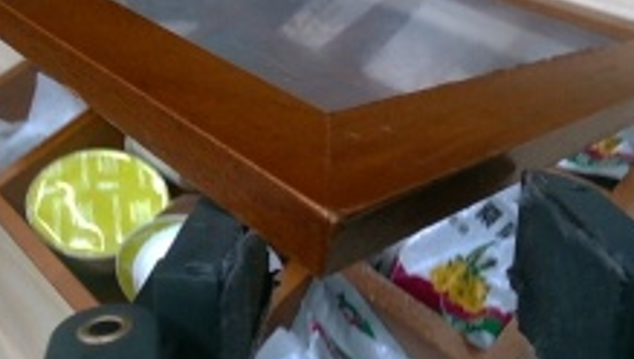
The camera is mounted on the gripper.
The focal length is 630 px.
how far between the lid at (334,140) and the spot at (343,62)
~6.3 cm.

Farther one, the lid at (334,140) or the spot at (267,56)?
The spot at (267,56).

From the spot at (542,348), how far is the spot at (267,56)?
~8.2 cm.

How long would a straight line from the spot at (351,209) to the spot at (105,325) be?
~3.0 cm.

